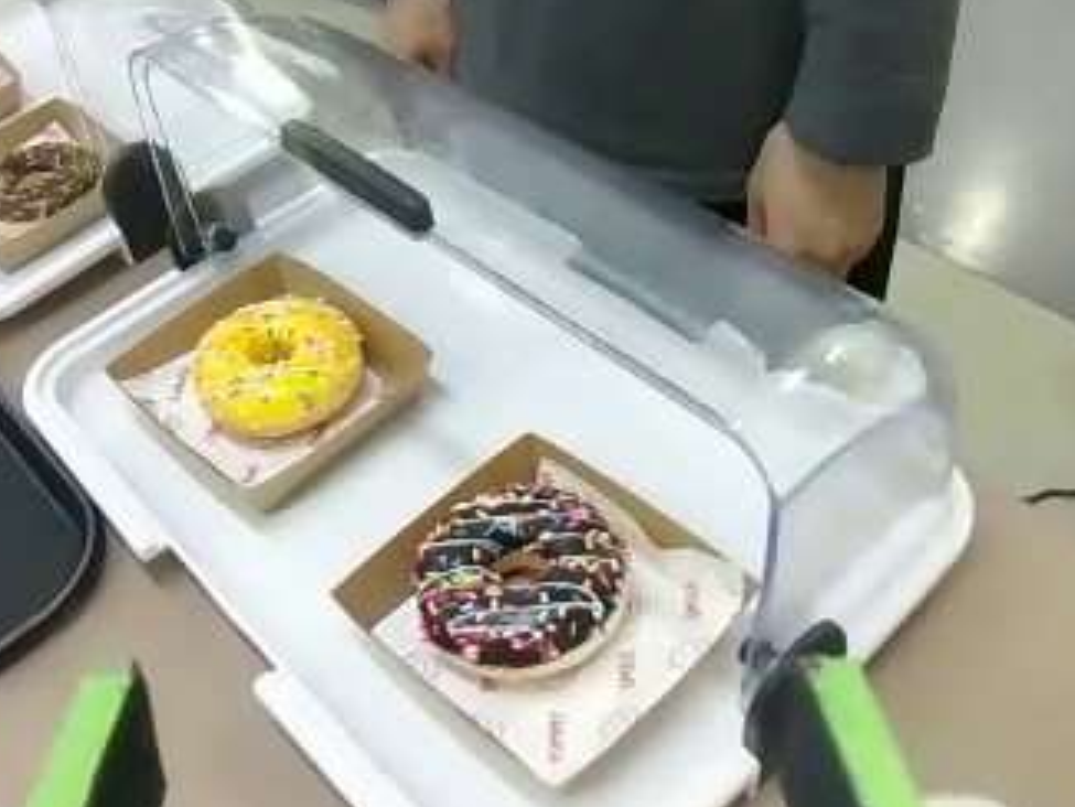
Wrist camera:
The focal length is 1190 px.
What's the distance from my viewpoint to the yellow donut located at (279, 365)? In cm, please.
62.0 centimetres
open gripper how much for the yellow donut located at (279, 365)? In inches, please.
3.5 inches
